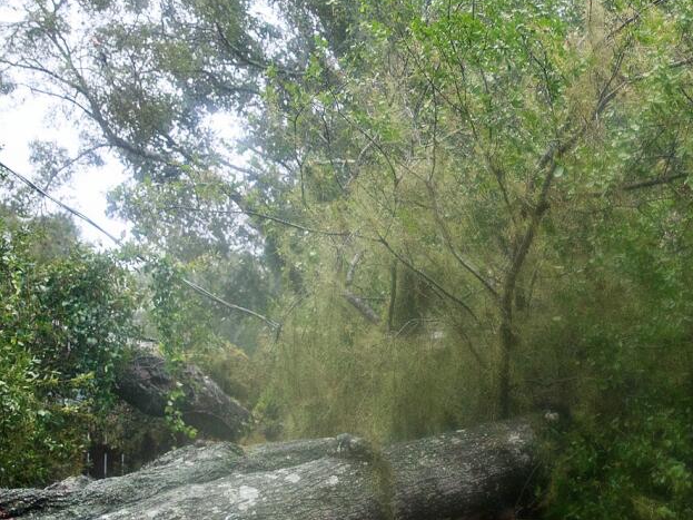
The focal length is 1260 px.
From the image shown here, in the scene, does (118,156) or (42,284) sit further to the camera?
(118,156)

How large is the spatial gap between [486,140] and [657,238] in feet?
3.81

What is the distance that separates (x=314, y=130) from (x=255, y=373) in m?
2.39

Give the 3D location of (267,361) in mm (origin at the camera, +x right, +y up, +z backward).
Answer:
(-622, -802, -9941)

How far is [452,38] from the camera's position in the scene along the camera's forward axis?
735 centimetres

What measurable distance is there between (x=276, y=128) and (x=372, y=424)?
11.7 ft

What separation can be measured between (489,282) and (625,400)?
1147mm

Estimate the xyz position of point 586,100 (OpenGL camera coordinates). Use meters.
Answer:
(1.40, 0.93, -7.35)

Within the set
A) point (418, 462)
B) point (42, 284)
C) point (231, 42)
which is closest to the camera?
point (418, 462)

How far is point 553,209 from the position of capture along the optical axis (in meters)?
7.55

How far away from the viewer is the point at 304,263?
926 centimetres

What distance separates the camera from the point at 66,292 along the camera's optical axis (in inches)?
503

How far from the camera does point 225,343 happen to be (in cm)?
1384

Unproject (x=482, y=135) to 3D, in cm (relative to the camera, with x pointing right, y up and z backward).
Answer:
(81, 74, -749)

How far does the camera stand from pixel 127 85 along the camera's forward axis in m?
23.9

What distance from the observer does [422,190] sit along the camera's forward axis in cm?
813

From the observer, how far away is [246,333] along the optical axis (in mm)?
14699

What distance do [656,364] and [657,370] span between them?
0.12 ft

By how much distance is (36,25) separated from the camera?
23.5 metres

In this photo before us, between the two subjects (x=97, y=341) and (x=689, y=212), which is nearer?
(x=689, y=212)

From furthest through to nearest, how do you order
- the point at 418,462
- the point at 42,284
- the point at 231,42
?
the point at 231,42
the point at 42,284
the point at 418,462

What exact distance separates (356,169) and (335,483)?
2.81 meters

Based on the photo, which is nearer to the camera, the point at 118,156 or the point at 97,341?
the point at 97,341
